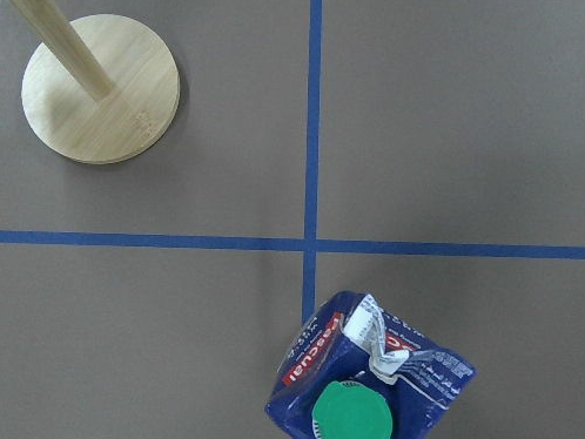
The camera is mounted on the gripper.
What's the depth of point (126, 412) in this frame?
0.409 m
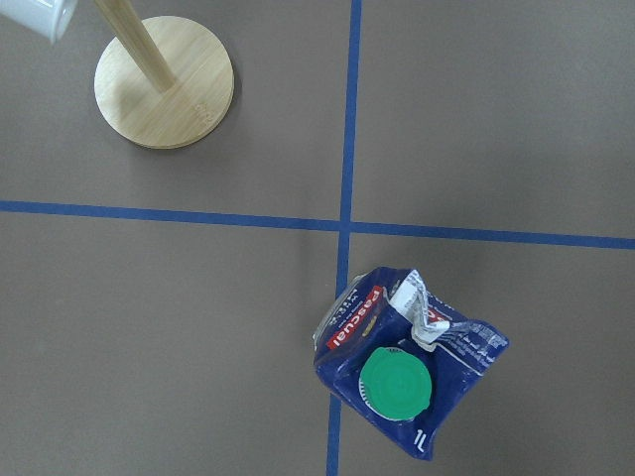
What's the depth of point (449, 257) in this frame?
0.413 m
